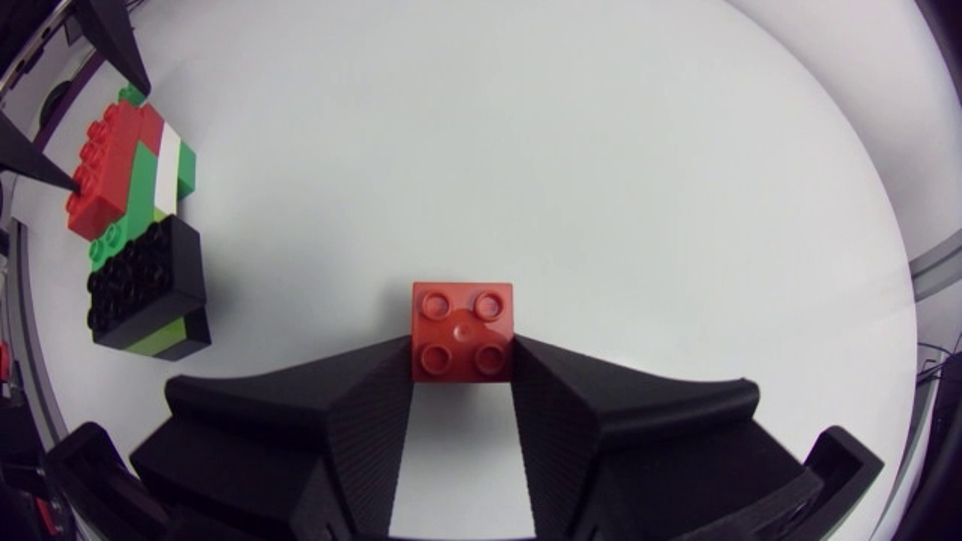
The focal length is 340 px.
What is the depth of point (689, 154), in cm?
17.3
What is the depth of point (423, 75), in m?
0.184
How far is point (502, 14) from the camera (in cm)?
21.2
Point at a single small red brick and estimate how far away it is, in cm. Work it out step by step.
Pixel: (463, 322)
Opposite edges: (411, 332), (513, 332)
Apparent span = 513 - 411 = 102 px
Physical span ≈ 3.3 cm
Depth = focal length · physical span / apparent span = 340 · 3.3 / 102 = 11.0 cm
